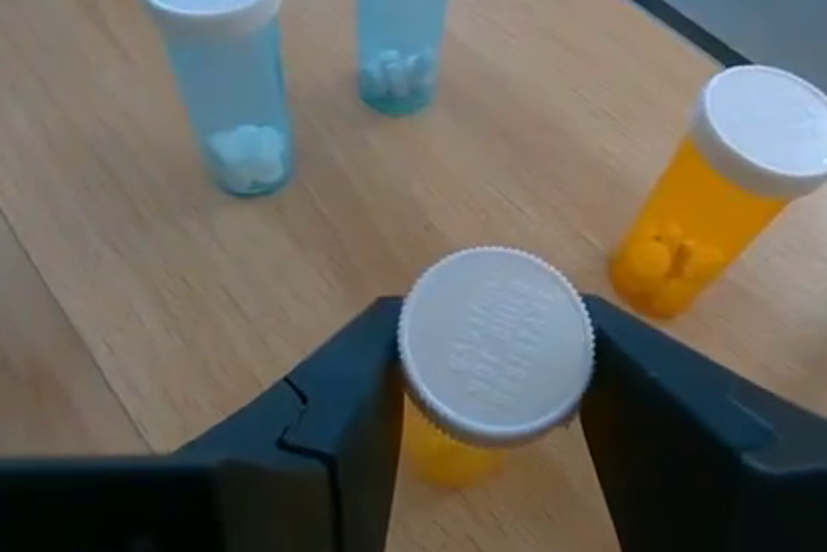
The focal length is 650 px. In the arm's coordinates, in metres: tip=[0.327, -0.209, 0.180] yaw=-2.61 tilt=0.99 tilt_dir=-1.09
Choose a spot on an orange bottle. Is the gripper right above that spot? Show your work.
Orange bottle: at (487, 363)
Where the gripper would land: (497, 318)
Offset right in the picture ≈ -0.005 m
Offset up in the picture ≈ -0.017 m
Picture right, in the arm's axes = (cos(yaw), sin(yaw)) = (cos(-2.61), sin(-2.61)) = (-0.862, -0.507)
Picture up, in the arm's axes = (-sin(yaw), cos(yaw)) = (0.507, -0.862)
Move = offset right × picture right + offset up × picture up = -0.005 × (-0.862, -0.507) + (-0.017) × (0.507, -0.862) = (-0.004, 0.017) m
New position = tip + move = (0.327, -0.209) + (-0.004, 0.017) = (0.323, -0.192) m
Length of the move = √((-0.004)² + 0.017²) = 0.017 m
Lined up (within 0.02 m)? 0.017 < 0.02, so yes
